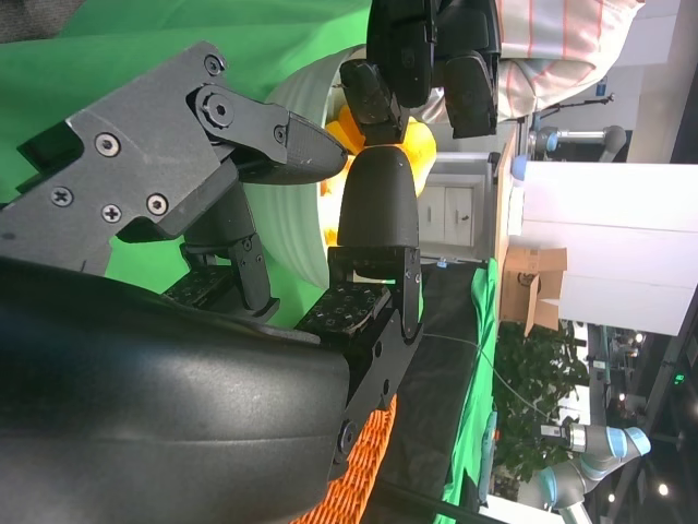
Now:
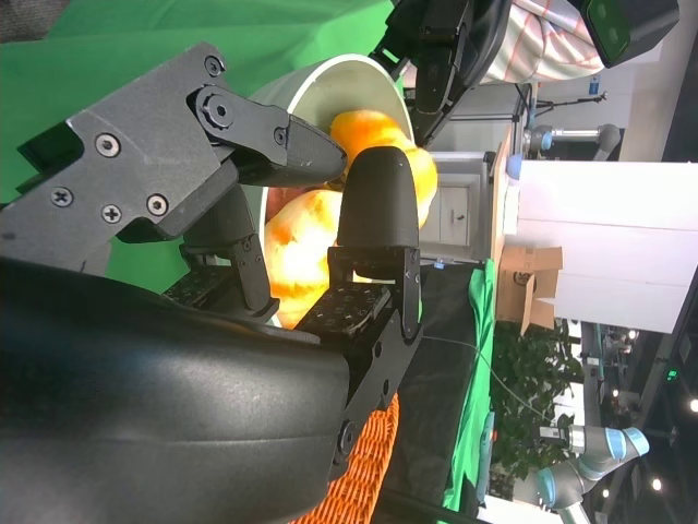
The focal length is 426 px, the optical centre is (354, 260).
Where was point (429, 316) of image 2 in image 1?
[430, 314]
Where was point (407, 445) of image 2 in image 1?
[407, 441]
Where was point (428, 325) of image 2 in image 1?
[429, 324]
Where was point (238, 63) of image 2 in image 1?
[240, 62]
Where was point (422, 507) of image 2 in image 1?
[421, 500]
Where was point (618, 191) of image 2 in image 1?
[624, 192]
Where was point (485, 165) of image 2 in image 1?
[490, 165]
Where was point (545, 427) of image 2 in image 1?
[547, 425]
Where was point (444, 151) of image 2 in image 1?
[449, 151]
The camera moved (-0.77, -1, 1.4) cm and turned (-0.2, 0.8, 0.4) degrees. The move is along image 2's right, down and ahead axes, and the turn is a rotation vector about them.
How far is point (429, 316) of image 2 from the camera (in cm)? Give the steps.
In image 1: (430, 314)
Lens distortion: small
Without the rotation = (430, 314) rotated by (0.2, -0.8, -0.4) degrees = (424, 312)
Disparity in x = 424 − 429 = -5 px, too small to triangulate
Estimated depth ≈ 119.7 cm
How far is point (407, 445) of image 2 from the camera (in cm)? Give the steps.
In image 1: (407, 441)
Lens distortion: small
Without the rotation = (407, 441) rotated by (0.2, -0.8, -0.4) degrees = (402, 439)
Disparity in y = 439 − 445 = -6 px, too small to triangulate
Estimated depth ≈ 93.2 cm
